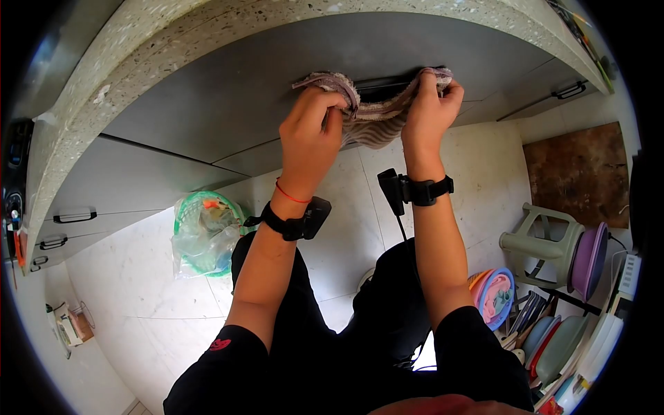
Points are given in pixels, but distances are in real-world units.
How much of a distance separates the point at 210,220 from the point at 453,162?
0.998 m

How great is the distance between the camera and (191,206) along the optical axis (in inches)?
23.87

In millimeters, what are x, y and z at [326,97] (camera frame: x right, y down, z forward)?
(3, -109, 196)

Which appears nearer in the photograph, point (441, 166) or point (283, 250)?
point (441, 166)

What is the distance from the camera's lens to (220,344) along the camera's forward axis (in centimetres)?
21.6

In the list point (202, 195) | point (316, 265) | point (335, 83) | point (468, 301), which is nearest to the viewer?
point (335, 83)

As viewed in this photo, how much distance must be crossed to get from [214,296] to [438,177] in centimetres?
99.4

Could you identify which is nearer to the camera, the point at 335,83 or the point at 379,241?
the point at 335,83

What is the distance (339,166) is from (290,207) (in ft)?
1.872

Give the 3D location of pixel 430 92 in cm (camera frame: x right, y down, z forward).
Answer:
(13.3, -14.1, 21.4)

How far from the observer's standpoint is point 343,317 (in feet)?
2.698

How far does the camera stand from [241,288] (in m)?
0.310

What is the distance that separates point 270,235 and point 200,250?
0.357 metres

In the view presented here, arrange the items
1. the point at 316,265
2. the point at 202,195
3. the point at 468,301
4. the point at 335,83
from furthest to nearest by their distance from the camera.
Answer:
the point at 316,265 → the point at 202,195 → the point at 468,301 → the point at 335,83

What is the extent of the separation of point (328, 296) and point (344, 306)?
0.280ft

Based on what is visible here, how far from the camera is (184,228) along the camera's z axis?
0.590m

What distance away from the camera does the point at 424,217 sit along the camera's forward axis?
0.949 feet

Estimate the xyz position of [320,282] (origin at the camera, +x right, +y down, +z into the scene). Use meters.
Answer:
(-0.015, 0.316, 0.825)

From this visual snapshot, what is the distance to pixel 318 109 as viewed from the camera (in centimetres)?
19.9

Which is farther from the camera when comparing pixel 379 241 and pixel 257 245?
pixel 379 241

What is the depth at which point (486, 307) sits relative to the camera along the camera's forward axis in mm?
645

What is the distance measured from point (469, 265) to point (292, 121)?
1.012 meters

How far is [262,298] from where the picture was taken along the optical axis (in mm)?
300
